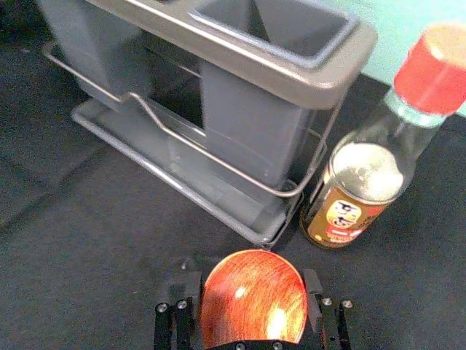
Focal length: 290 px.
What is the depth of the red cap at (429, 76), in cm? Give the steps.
Real size ≈ 3.4 cm
Edge pixels: (429, 27), (429, 112)
Size in the image = 112 − 27 = 85 px
Depth = focal length × real size ÷ size in the image = 290 × 3.4 ÷ 85 = 11.6 cm
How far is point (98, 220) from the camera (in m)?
0.24
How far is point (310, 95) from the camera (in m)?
0.11
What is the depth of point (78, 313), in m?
0.20
